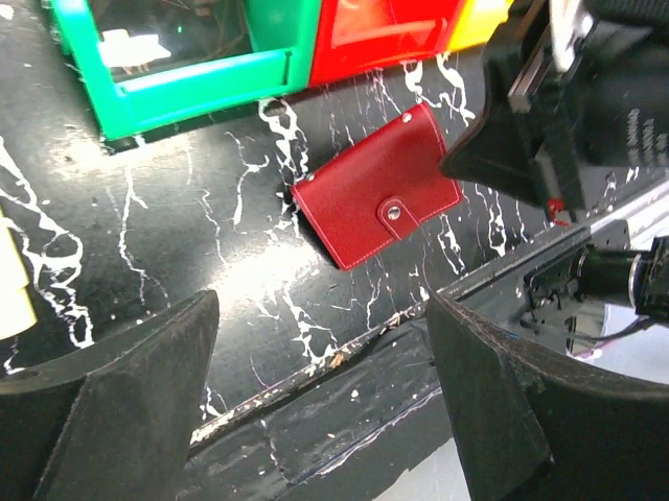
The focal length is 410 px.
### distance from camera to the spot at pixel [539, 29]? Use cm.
16.0cm

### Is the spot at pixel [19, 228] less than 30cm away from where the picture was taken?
yes

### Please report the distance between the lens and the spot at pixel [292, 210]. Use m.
0.289m

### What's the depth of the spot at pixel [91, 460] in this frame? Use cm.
7.1cm

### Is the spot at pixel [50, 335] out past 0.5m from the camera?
no

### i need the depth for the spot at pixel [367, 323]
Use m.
0.327m

